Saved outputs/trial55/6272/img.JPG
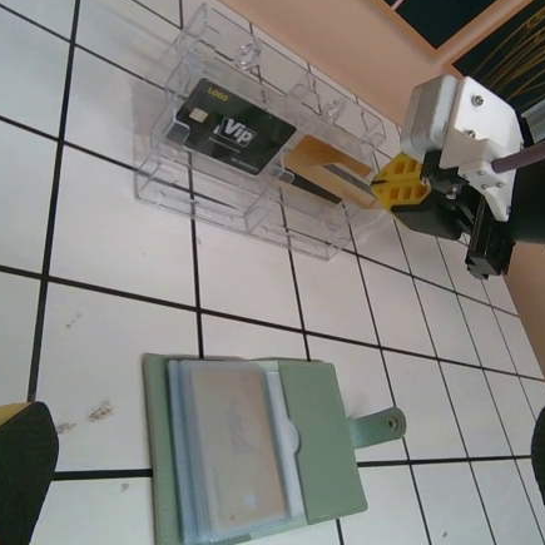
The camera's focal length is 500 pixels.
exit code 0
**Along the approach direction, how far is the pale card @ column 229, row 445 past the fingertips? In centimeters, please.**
About 13.5 cm

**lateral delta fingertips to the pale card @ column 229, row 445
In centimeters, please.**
Left 3.5 cm

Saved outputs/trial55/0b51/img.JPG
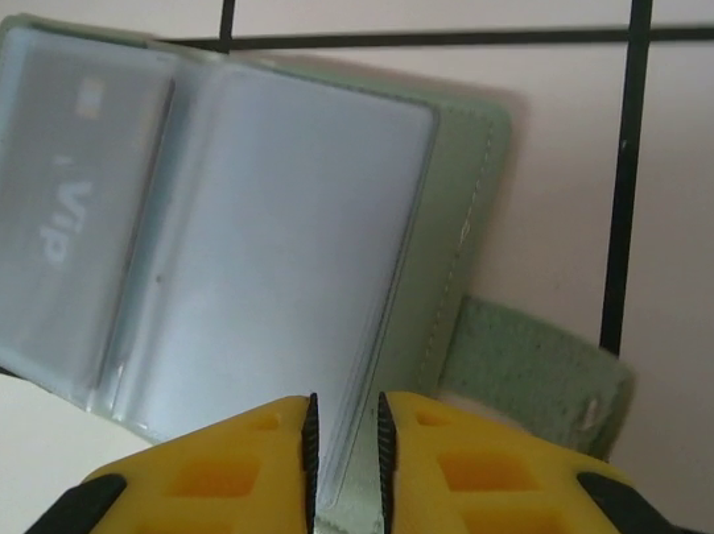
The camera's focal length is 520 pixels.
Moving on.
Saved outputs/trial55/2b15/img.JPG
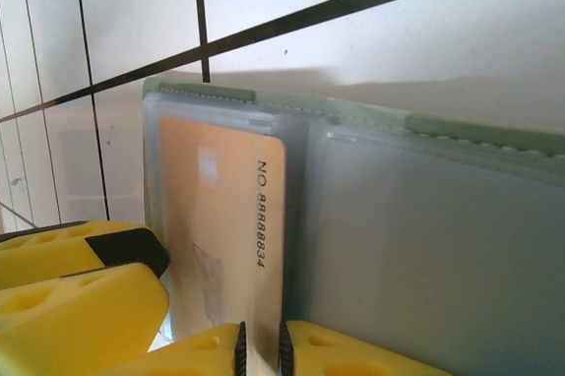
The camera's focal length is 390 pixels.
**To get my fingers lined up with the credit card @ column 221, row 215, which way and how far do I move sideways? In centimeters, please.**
Left 1.1 cm

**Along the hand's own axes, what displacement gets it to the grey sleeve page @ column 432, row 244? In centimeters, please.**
Right 2.7 cm, up 3.7 cm and back 1.4 cm

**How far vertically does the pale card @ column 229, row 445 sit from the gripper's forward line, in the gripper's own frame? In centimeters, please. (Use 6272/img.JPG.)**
Down 15.6 cm

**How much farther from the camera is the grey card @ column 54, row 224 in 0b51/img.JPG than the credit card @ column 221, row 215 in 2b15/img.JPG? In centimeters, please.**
4.0 cm

